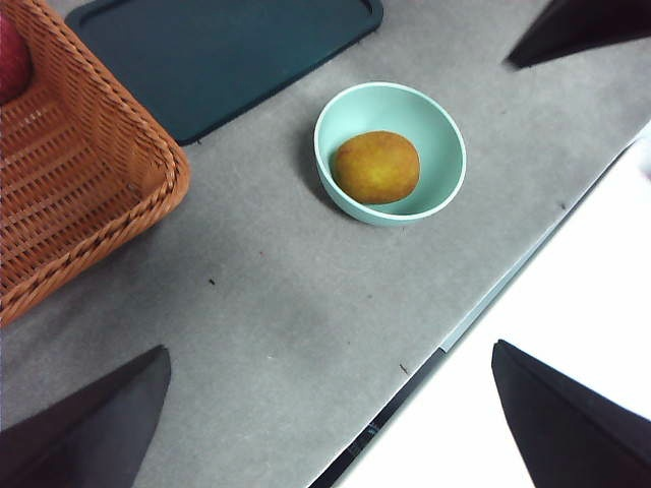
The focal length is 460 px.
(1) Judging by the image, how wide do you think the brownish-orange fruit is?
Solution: approximately 2.7 in
